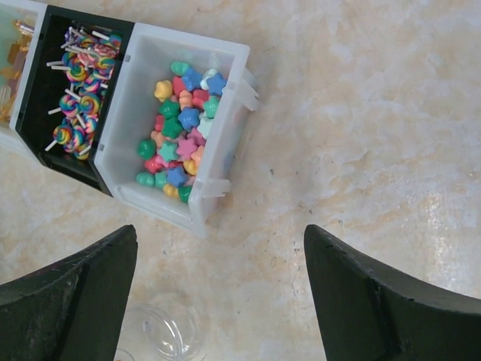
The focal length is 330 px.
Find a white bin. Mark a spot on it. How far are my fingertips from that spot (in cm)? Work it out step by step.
Where the fingertips would meet: at (220, 231), depth: about 14.9 cm
White bin: at (160, 46), depth: about 32.3 cm
Ahead = object depth - fingertip depth = 32.3 - 14.9 = 17.4 cm
Right of the fingertips: about -6.3 cm
Down from the fingertips: about -15.7 cm
Total distance = sqrt(ahead^2 + right^2 + down^2) = sqrt(17.4^2 + (-6.3)^2 + (-15.7)^2) = 24.3 cm
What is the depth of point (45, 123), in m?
0.388
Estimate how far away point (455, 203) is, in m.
0.285
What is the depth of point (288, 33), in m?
0.340
